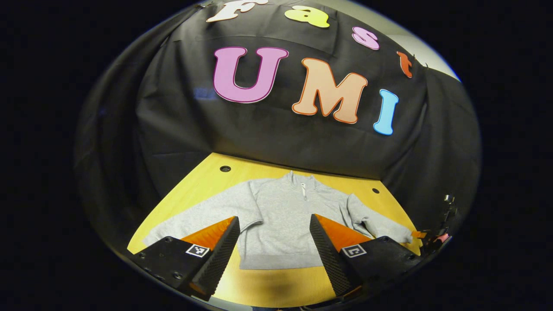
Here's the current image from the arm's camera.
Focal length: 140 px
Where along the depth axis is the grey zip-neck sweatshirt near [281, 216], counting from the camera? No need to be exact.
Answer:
About 43 cm.
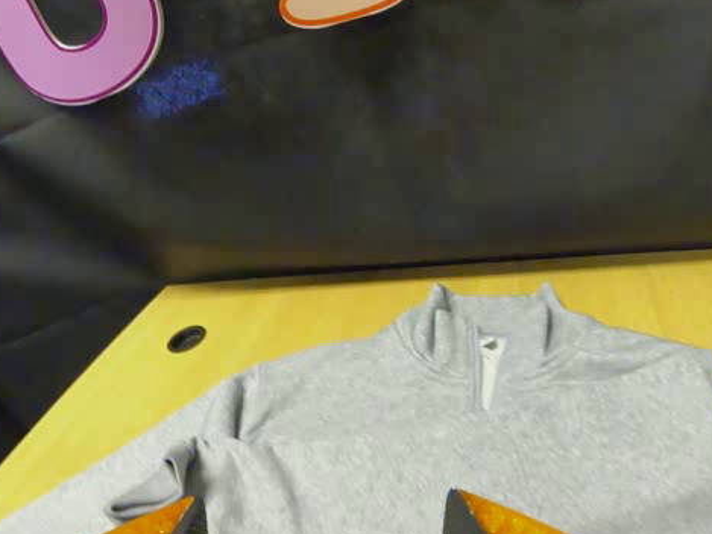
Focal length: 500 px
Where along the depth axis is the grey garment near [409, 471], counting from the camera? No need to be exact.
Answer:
About 33 cm.
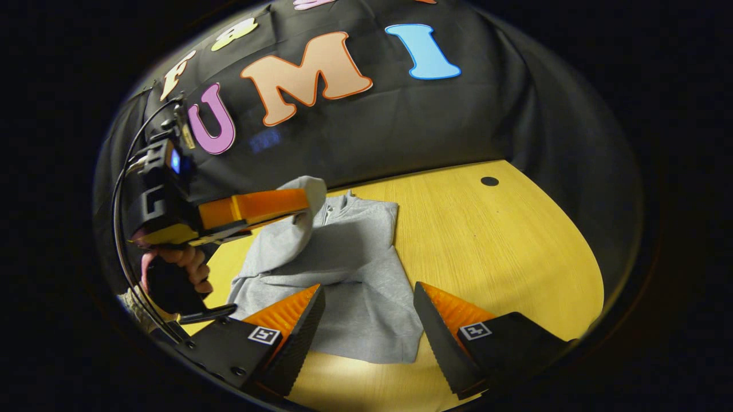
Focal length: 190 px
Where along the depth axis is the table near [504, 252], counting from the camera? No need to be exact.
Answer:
About 27 cm.
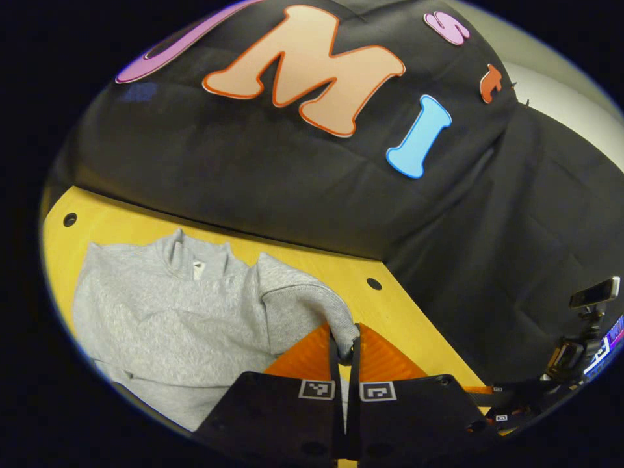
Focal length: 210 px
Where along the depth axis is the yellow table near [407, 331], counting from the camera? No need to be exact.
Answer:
About 41 cm.
